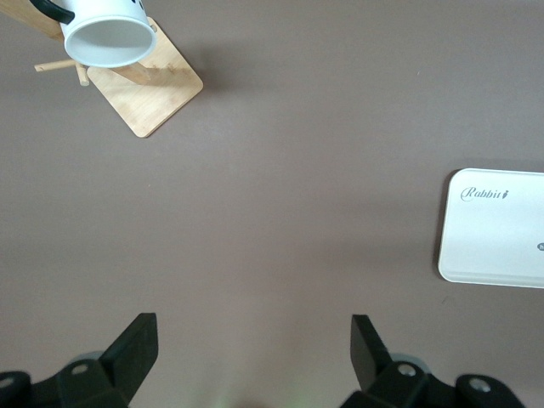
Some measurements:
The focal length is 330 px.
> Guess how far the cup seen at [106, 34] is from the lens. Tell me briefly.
The range from the camera to the cup seen at [106, 34] is 37.5 centimeters.
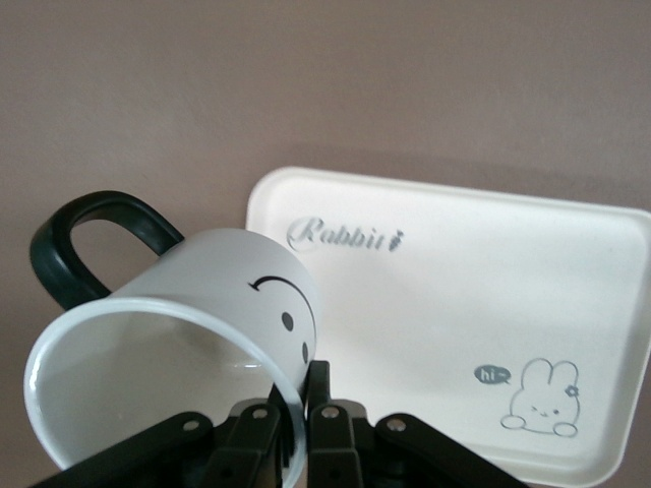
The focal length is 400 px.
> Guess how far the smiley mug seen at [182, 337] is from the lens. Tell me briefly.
The range from the camera to the smiley mug seen at [182, 337] is 18.8 centimeters.
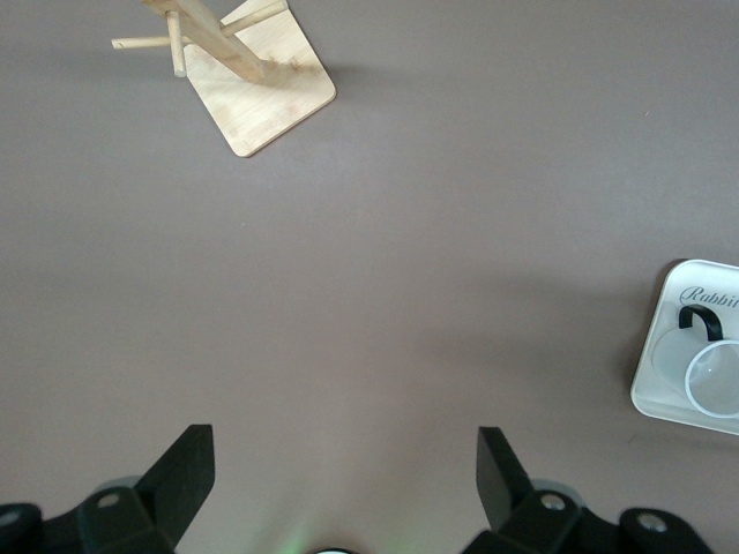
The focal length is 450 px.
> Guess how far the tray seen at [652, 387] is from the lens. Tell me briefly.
The range from the camera to the tray seen at [652, 387] is 60.1 centimeters.
